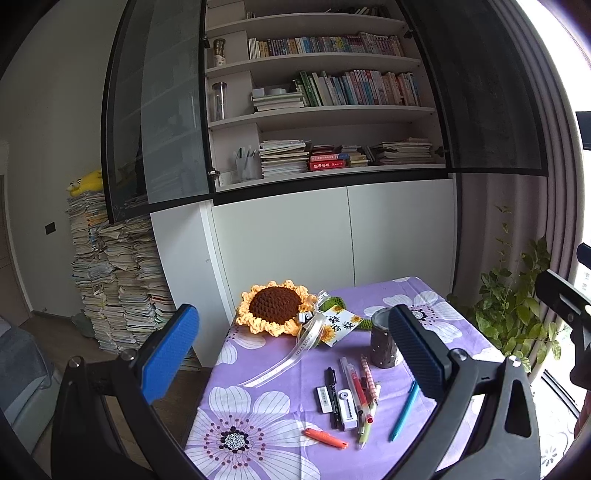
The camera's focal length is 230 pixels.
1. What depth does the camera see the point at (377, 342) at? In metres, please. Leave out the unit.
0.351
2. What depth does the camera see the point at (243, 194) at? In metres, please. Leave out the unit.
0.837
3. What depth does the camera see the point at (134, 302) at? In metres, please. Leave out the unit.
0.954
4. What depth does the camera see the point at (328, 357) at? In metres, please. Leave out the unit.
0.416
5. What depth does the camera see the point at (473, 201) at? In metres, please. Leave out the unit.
0.783
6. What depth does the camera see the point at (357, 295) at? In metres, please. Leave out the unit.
0.645
